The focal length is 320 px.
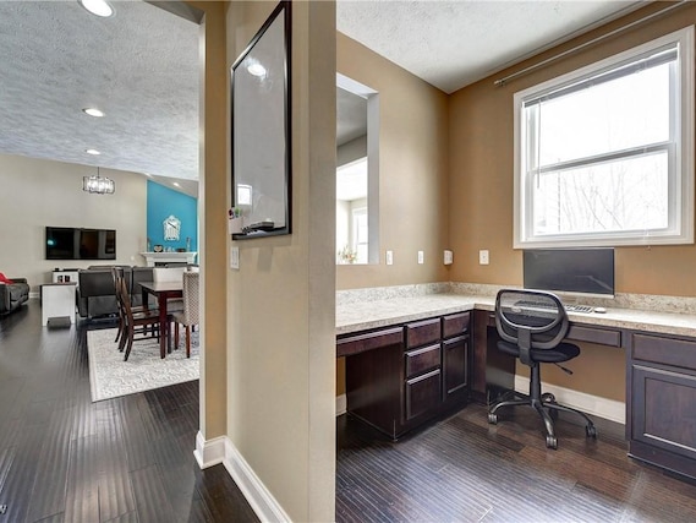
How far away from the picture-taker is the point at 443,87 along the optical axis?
128 inches

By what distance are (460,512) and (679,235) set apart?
2172mm

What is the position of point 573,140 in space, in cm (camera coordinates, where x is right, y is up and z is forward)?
(178, 96, 269)

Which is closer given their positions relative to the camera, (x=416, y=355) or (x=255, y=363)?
(x=255, y=363)

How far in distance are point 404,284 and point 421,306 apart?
57 cm

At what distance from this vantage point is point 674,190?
2.23 meters

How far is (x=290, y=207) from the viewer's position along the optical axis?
4.17 ft

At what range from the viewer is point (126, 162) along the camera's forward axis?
5574 millimetres

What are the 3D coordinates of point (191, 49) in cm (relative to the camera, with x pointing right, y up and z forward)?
(-132, 177, 264)

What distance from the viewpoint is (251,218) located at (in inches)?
60.6

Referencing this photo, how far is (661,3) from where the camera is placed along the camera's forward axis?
2.20m

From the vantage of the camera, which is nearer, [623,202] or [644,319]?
[644,319]

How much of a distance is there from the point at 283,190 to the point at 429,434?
186 centimetres

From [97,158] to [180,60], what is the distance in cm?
393

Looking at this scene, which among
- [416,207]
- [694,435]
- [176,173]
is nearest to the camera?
[694,435]

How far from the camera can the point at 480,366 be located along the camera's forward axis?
2.59 meters

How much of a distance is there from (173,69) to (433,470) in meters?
3.70

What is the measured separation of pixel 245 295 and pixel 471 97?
290 centimetres

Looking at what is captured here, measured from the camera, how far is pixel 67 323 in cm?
500

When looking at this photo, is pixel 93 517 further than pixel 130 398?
No

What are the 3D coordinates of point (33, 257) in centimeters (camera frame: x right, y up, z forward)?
(-785, 8, 761)

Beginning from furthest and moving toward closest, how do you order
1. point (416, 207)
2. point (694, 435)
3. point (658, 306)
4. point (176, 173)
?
point (176, 173)
point (416, 207)
point (658, 306)
point (694, 435)

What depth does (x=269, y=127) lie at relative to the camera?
4.59ft
